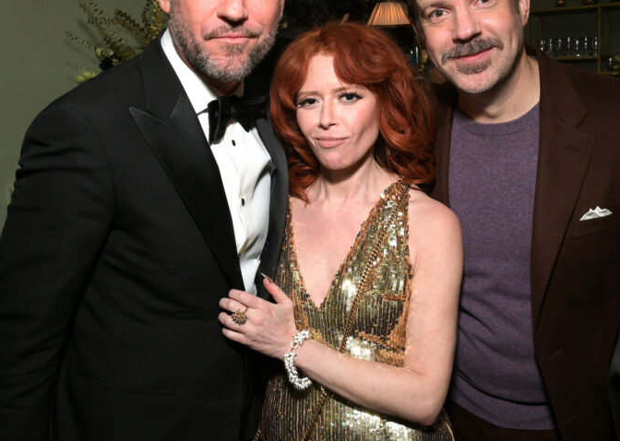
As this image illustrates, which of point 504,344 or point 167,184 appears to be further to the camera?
point 504,344

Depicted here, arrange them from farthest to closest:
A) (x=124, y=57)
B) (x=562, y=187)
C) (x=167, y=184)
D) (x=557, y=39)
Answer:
(x=557, y=39), (x=124, y=57), (x=562, y=187), (x=167, y=184)

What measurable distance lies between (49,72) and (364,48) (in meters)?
1.70

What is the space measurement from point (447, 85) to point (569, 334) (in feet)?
2.48

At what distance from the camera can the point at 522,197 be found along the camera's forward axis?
4.96ft

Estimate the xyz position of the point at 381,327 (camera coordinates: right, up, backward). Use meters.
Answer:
(0.15, -0.23, -1.39)

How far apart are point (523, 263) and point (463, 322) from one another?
21 cm

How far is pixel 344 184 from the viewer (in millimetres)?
1488

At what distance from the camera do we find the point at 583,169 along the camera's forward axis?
1.46 metres

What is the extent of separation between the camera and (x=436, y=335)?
134cm

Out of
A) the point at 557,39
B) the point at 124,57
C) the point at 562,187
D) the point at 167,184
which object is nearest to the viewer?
the point at 167,184

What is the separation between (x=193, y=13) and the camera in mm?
1279

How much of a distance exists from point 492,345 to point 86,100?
1077mm

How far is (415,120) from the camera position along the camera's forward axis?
4.79 feet

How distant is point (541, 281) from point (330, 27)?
752 millimetres

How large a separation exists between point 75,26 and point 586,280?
7.37 ft

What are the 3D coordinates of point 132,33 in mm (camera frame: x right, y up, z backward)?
(-764, 803, -2634)

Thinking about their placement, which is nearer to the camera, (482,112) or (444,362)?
(444,362)

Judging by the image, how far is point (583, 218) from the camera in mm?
1464

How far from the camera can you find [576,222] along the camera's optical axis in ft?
4.80

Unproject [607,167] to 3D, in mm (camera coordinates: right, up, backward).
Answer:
(688, 124, -1466)

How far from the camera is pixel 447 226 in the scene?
139 centimetres
